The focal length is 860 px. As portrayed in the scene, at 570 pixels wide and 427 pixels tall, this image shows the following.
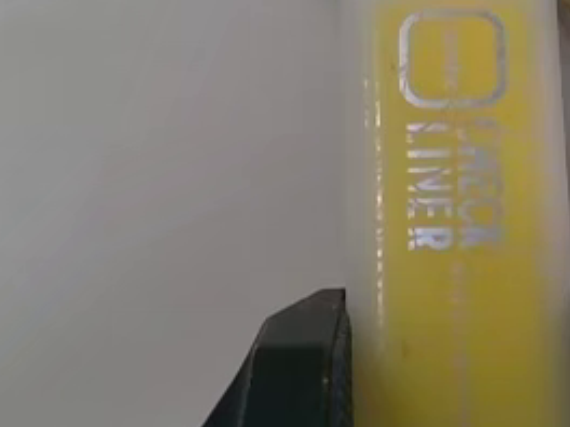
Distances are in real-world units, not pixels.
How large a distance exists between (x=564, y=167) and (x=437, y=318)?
22 millimetres

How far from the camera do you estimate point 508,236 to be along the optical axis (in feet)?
0.282

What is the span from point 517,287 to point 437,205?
0.012 meters

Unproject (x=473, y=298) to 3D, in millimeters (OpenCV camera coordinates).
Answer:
(19, 9, 85)

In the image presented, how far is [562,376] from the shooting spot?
8.3 centimetres

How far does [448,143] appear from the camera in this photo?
0.089m

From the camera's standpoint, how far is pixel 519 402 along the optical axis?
8.3 centimetres

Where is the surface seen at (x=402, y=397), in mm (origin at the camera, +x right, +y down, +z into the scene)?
(12, 19, 85)

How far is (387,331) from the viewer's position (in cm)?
8.6

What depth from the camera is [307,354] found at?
0.076 meters

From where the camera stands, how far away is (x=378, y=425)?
3.34 inches

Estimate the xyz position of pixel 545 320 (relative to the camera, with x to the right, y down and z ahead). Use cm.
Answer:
(2.6, 1.1, 8.4)

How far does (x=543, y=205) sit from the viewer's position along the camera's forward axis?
0.086 metres

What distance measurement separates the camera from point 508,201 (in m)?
0.087
